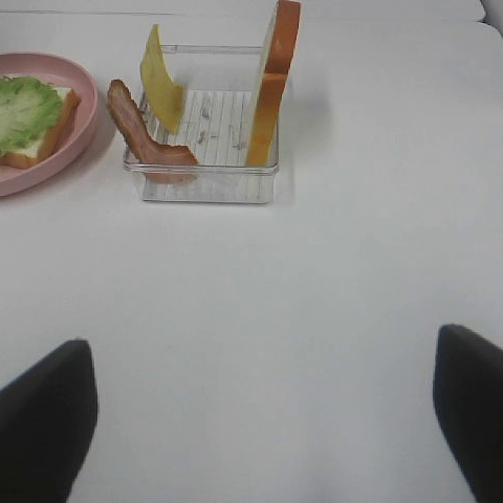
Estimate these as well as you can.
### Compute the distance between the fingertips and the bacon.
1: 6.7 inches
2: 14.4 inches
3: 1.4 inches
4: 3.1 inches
2

